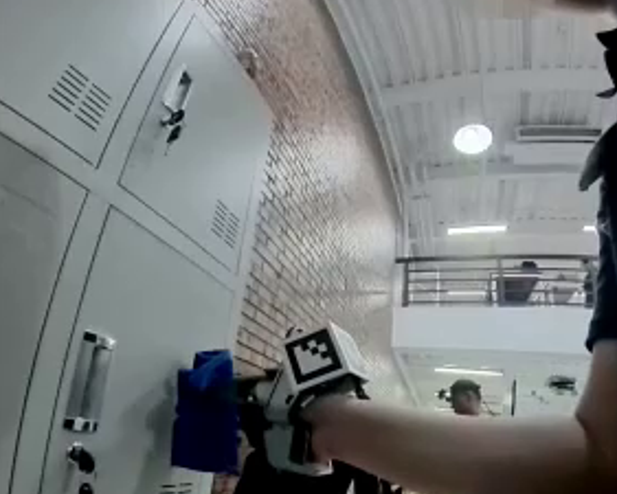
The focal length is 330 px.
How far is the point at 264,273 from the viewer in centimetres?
160.4

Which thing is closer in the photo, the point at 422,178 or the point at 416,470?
the point at 416,470

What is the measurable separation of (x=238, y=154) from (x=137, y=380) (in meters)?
0.464

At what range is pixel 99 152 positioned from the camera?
1.136ft

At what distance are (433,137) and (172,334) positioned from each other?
5356mm

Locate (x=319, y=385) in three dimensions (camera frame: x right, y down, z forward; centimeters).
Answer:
(1.5, 14.0, 32.4)

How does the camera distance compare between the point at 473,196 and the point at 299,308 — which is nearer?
the point at 299,308

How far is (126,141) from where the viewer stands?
15.24 inches

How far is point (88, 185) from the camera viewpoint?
0.325m

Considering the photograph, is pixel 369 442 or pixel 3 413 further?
pixel 369 442

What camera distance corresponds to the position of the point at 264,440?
34.8 centimetres

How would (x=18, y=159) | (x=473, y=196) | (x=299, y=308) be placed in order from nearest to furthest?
(x=18, y=159)
(x=299, y=308)
(x=473, y=196)

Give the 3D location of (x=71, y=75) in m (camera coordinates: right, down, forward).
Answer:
(-0.248, -0.216, 0.324)

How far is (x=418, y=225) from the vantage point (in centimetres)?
600.3

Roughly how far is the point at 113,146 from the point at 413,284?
5.670 meters

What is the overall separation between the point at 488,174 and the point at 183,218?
5621mm

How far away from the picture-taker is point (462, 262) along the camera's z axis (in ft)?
18.176

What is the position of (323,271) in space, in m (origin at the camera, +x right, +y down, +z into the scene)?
(0.108, 0.164, 2.379)

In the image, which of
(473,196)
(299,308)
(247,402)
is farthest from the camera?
(473,196)

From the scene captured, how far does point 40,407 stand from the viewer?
0.704 ft

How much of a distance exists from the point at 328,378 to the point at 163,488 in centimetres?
27.0

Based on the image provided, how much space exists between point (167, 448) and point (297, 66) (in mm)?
2687

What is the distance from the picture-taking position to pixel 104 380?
0.288m
